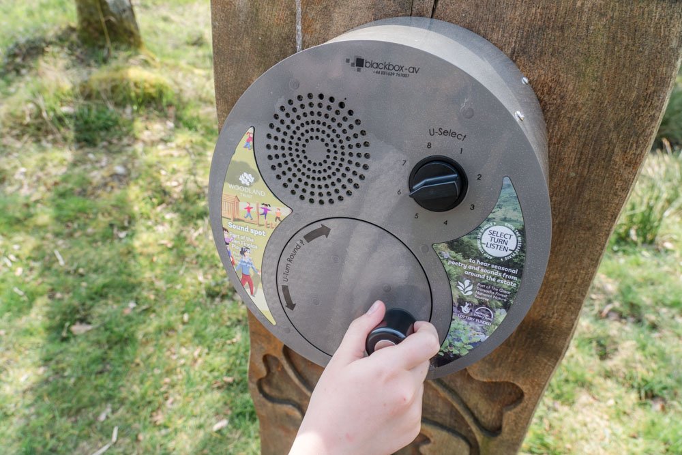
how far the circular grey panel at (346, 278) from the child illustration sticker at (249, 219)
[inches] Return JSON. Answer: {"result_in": 3.6}
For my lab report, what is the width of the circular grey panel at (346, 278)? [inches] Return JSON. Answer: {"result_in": 4.5}
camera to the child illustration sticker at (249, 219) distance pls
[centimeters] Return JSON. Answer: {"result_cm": 54.3}
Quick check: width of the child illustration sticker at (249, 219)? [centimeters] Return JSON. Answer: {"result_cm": 5.4}
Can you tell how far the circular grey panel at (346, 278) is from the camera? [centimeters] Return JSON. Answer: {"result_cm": 53.2}
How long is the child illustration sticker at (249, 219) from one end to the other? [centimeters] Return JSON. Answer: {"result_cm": 15.6}
